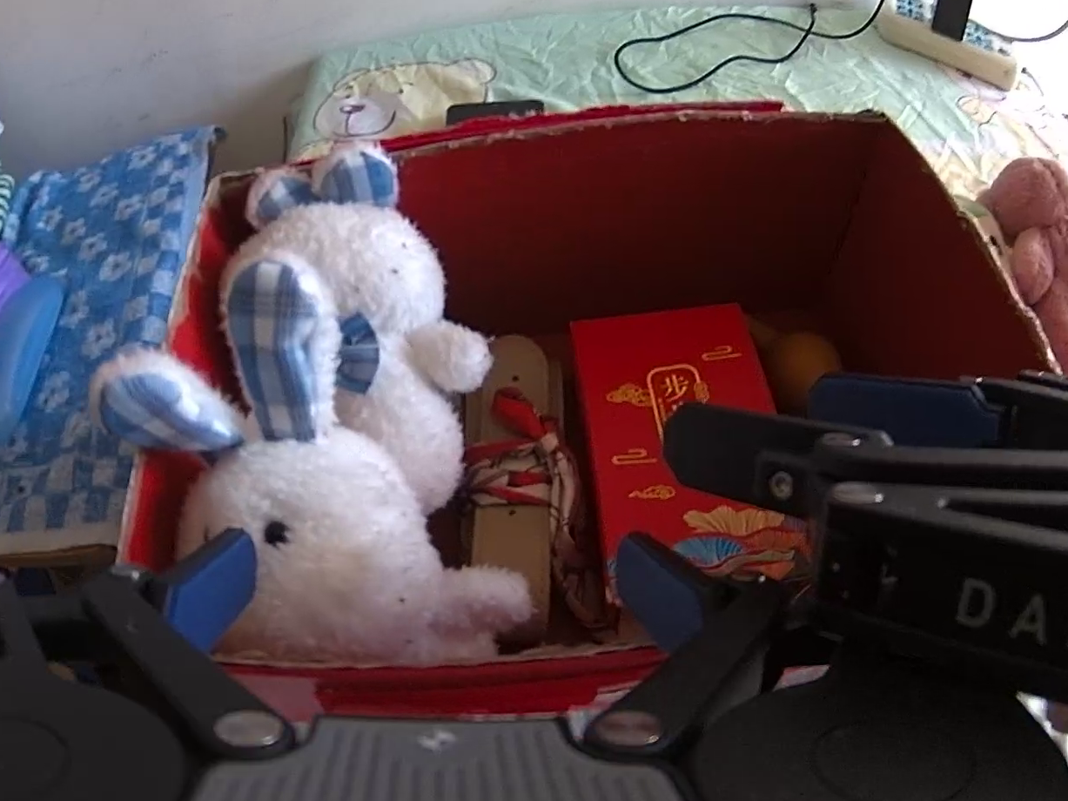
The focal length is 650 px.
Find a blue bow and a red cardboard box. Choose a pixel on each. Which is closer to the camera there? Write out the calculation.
Blue bow: pixel (357, 370), depth ≈ 20.7 cm
Red cardboard box: pixel (816, 217), depth ≈ 25.7 cm
Depths: 20.7 < 25.7
Closer to the camera: blue bow
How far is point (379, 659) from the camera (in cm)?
15.6
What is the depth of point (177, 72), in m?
0.576
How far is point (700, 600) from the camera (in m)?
0.096
